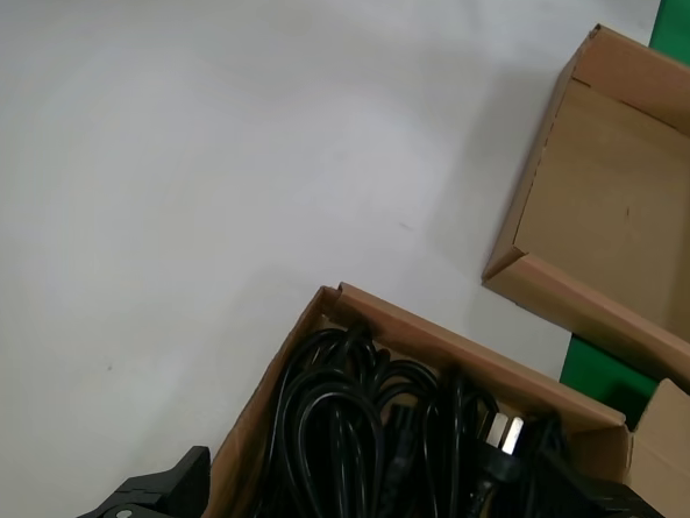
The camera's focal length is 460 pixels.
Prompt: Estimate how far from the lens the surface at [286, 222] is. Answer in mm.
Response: Close to 324 millimetres.

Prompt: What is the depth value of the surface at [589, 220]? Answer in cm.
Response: Looks like 36.4 centimetres.

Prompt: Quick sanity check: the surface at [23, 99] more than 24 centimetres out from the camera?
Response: yep

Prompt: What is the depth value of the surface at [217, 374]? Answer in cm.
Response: Approximately 27.9 centimetres.

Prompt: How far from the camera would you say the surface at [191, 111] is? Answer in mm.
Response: Its depth is about 348 millimetres.

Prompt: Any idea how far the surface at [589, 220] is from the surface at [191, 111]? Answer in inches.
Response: Around 12.8 inches, point to point.

